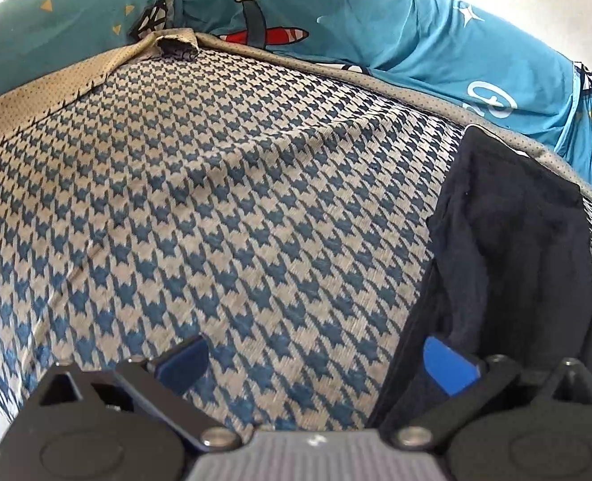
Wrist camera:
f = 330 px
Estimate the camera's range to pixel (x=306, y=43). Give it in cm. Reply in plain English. The distance from the camera to pixel (x=306, y=43) is 44.8 cm.
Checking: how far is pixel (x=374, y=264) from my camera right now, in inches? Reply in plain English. In camera coordinates, pixel (x=374, y=264) has a depth of 9.2 in.
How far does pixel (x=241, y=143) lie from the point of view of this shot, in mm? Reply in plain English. Along the camera's viewing axis, pixel (x=241, y=143) is 293 mm out.
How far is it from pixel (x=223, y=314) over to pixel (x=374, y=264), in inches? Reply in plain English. Pixel (x=374, y=264) lies at a distance from pixel (x=223, y=314) of about 4.4 in.
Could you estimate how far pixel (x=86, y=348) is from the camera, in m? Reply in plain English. The camera sees pixel (x=86, y=348) at a depth of 0.160 m.
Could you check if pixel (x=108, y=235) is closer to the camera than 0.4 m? yes
